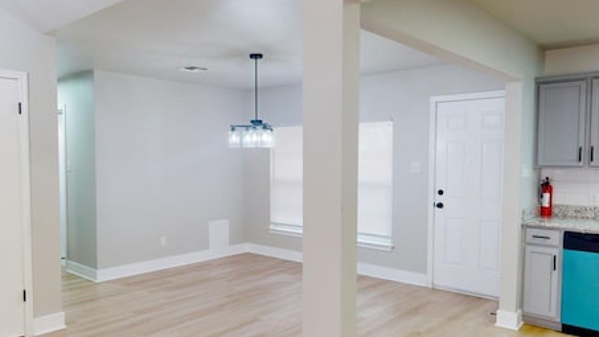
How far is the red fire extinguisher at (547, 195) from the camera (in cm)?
443.8
